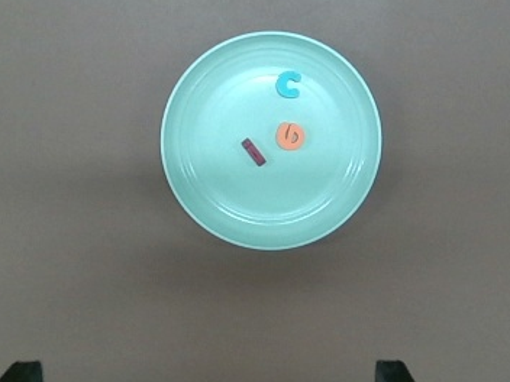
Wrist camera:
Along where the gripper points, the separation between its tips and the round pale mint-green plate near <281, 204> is 0.367 metres.
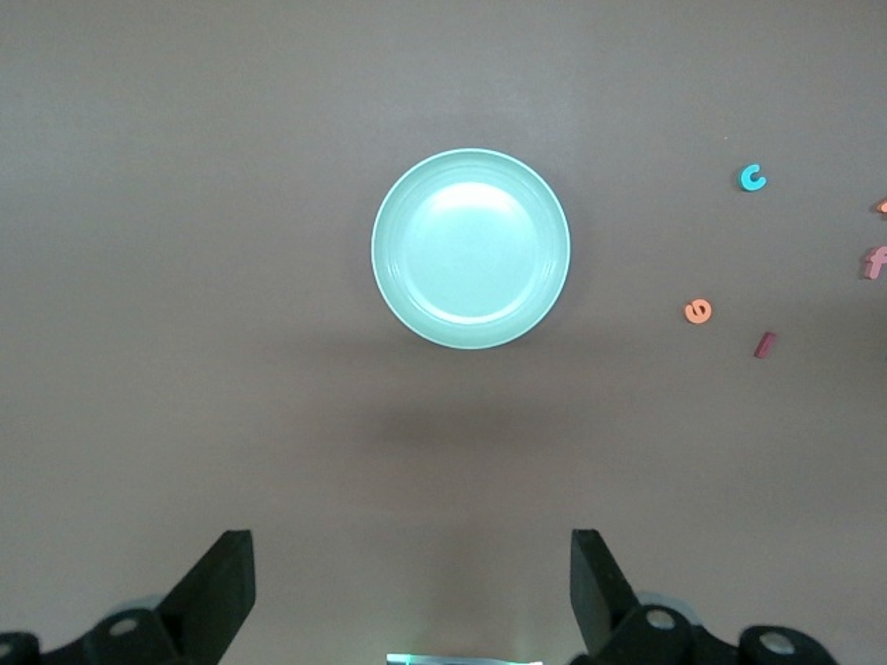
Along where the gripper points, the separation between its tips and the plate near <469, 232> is 0.399 metres.
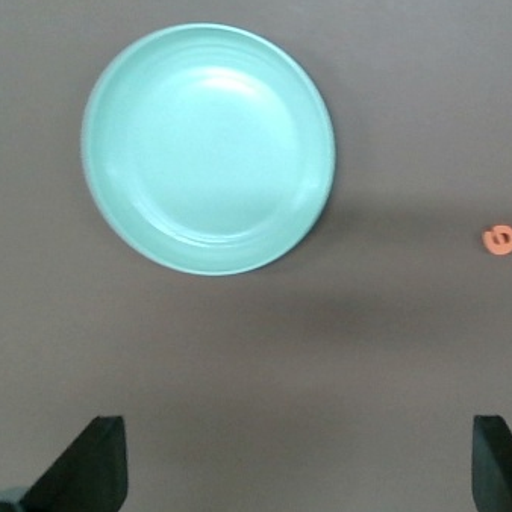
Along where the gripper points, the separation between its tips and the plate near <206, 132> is 0.323 metres.
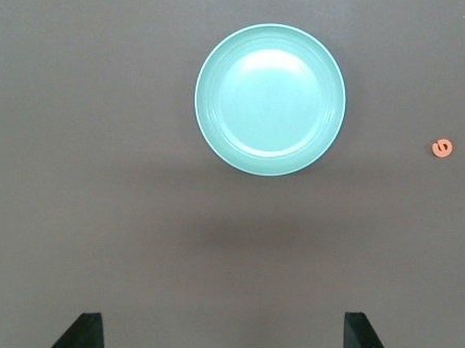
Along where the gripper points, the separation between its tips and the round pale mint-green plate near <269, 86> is 0.399 metres.
